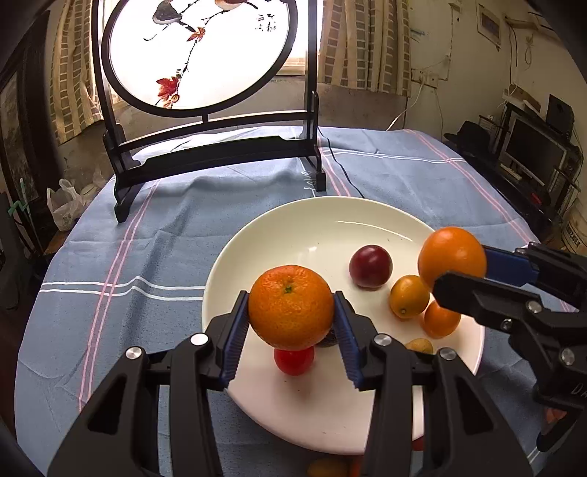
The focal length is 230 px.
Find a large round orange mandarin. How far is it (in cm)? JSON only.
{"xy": [290, 298], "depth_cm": 9.9}
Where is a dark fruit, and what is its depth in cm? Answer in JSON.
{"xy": [369, 267], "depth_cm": 18.7}
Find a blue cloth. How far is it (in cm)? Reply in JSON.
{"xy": [157, 257], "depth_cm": 23.3}
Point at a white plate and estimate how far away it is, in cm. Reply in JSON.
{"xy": [316, 410], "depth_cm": 12.8}
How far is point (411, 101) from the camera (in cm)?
86.8
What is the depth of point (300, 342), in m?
0.097
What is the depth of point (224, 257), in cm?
19.9
